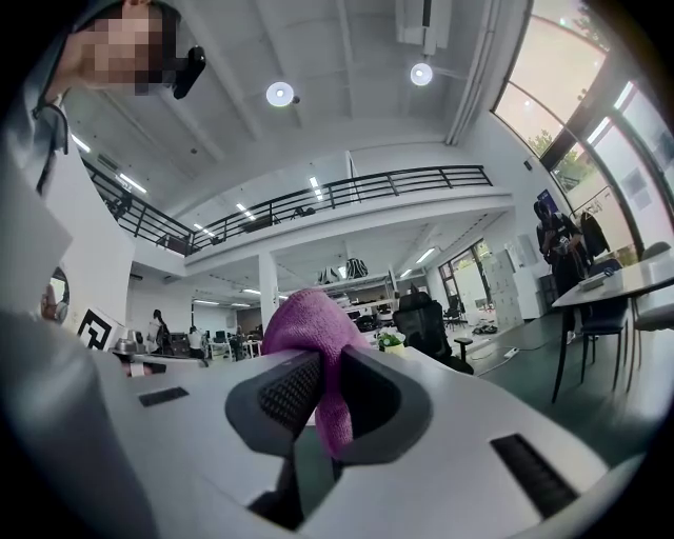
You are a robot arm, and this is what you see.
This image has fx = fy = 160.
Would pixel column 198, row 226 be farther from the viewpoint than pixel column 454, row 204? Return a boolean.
true
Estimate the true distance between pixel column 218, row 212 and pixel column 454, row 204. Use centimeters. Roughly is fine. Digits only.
793
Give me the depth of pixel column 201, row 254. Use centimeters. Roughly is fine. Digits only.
298
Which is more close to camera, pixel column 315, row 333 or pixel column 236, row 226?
pixel column 315, row 333
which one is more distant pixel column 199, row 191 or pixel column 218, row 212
pixel column 218, row 212
